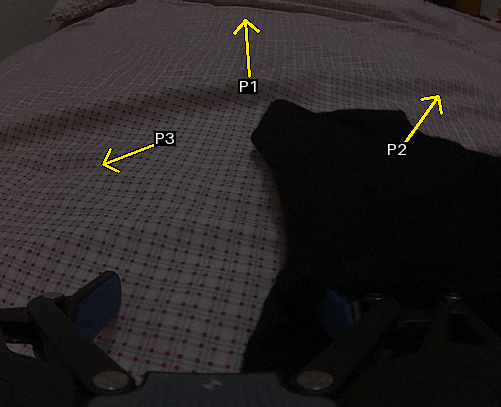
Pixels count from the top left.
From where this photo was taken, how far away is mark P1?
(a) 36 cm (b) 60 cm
(b)
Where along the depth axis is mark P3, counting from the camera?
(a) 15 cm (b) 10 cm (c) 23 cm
(c)
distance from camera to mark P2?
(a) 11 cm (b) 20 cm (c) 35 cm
(c)
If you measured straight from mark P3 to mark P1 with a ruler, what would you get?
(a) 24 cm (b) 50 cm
(b)
